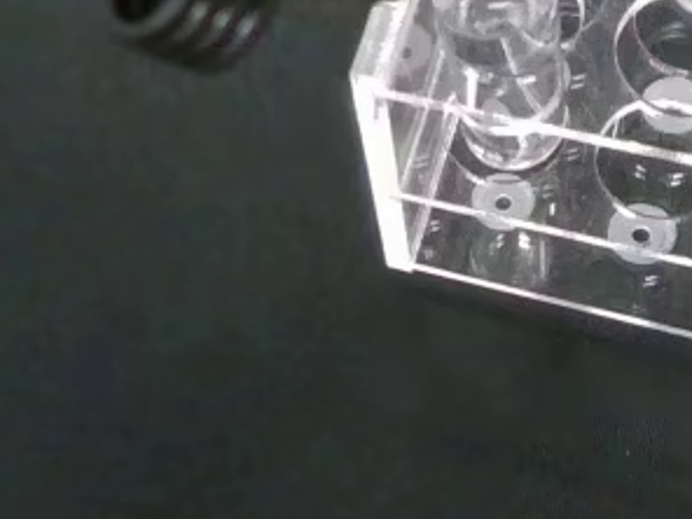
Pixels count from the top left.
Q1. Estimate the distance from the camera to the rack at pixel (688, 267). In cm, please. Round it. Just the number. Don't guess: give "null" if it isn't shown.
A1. 26

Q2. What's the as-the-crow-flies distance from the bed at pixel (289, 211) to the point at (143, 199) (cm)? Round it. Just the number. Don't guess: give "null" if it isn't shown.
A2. null

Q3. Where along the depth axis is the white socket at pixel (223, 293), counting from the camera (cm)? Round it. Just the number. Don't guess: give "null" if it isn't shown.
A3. null

